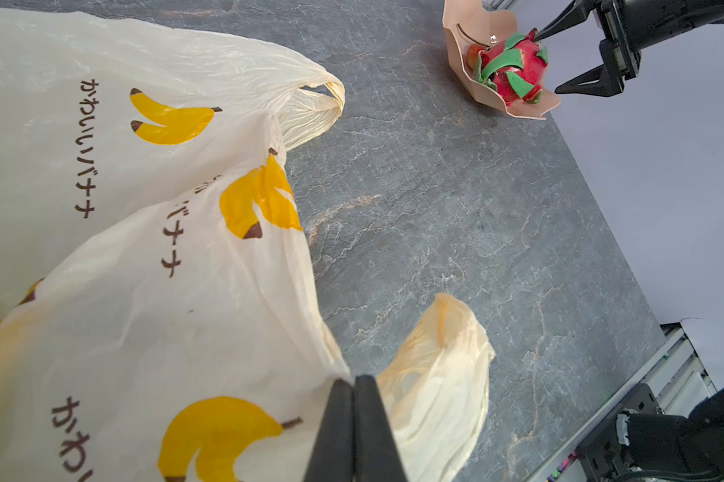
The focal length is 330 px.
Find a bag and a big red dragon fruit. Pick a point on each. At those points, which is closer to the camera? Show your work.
Bag: pixel (78, 159), depth ≈ 20.7 cm
Big red dragon fruit: pixel (509, 67), depth ≈ 48.8 cm
Compare the depths: 20.7 < 48.8
Answer: bag
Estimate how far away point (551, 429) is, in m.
0.37
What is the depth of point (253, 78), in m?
0.27
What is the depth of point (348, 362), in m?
0.29
